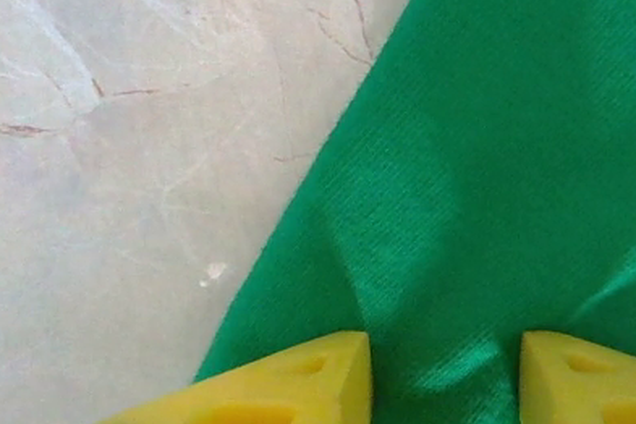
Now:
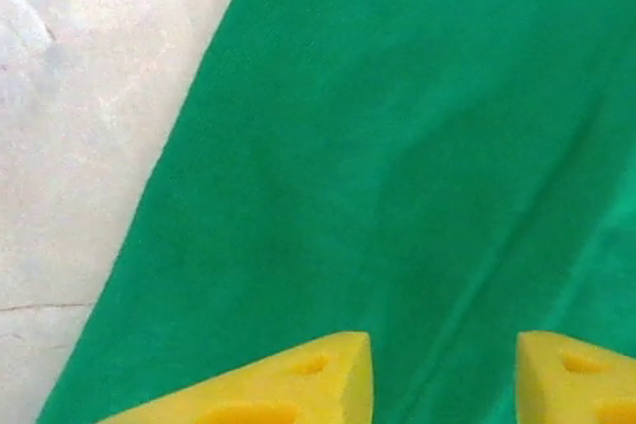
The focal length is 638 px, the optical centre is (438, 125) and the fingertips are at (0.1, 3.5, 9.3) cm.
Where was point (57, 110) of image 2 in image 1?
[104, 192]
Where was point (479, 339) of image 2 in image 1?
out of view
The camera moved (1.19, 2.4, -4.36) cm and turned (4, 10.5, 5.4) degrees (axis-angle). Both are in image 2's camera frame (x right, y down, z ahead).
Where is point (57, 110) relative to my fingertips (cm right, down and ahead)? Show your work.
Match in image 1: (104, 192)
Lens distortion: small
Without the rotation = (104, 192) rotated by (-4, -10.5, -5.4) degrees = (-57, 291)
Disparity in y = 291 - 110 = 181 px
Pixels from centre = 291 - 125 = 166 px
Depth = (focal length × move down - pixels from centre × move ahead) / disparity = (638 × 2.4 - 166 × (-4.36)) / 181 = (1531.2 - (-723.76)) / 181 = 2254.96 / 181 = 12.5 cm
Right of the camera = (x - centre x) × depth / focal length = (57 - 438) × 12.5 / 638 = -7.5 cm
Down from the camera = (y - centre y) × depth / focal length = (110 - 125) × 12.5 / 638 = -0.3 cm
From the fingertips = (right, down, depth) - fingertips = (-7.5, -0.3, 12.5) - (0.1, 3.5, 9.3) = (-7.6, -3.8, 3.2) cm
Between the fingers? no
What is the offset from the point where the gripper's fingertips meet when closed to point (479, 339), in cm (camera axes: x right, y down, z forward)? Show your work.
Match in image 1: out of view, so can't triangulate
Depth ≈ 13.6 cm
Right of the camera = (x - centre x) × depth / focal length = (479 - 438) × 13.6 / 638 = 0.9 cm
Down from the camera = (y - centre y) × depth / focal length = (339 - 125) × 13.6 / 638 = 4.6 cm
From the fingertips = (right, down, depth) - fingertips = (0.9, 4.6, 13.6) - (0.1, 3.5, 9.3) = (0.8, 1.1, 4.3) cm
Between the fingers? no
